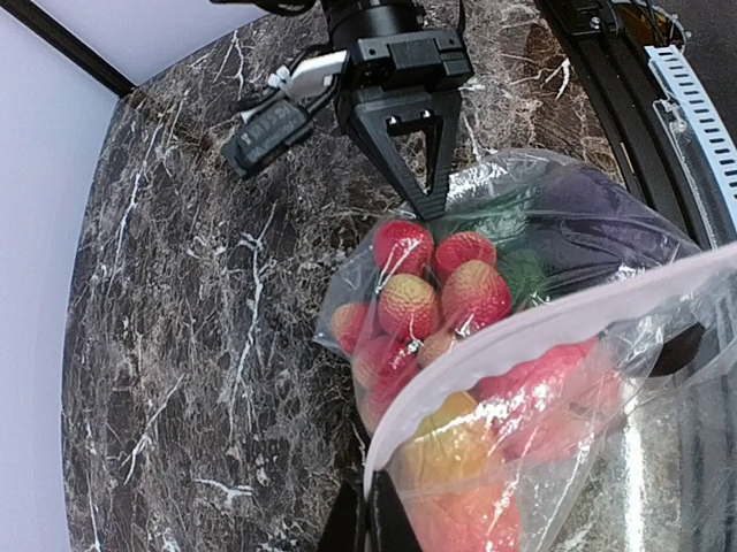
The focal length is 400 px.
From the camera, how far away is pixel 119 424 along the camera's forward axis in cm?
38.2

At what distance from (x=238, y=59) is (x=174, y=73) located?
157mm

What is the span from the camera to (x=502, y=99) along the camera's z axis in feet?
1.044

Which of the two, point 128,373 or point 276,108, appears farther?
point 128,373

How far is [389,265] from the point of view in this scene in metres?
0.229

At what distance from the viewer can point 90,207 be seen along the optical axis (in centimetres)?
53.4

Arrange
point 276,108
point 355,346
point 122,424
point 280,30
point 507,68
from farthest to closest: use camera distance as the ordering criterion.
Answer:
point 280,30 > point 122,424 > point 507,68 > point 355,346 > point 276,108

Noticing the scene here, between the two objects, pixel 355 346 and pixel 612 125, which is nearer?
pixel 355 346

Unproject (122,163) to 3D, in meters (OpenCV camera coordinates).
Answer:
(-0.371, -0.179, 0.526)

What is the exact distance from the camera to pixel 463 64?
0.189 meters

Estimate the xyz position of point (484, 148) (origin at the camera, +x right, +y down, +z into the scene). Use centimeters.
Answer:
(10.6, -10.9, 31.2)

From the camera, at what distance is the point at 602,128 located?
278 mm

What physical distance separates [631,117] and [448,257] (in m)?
0.231

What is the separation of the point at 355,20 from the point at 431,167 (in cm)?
10.4

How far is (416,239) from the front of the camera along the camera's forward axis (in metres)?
0.228

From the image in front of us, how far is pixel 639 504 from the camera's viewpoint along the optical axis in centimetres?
19.4

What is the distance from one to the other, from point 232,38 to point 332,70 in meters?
0.445
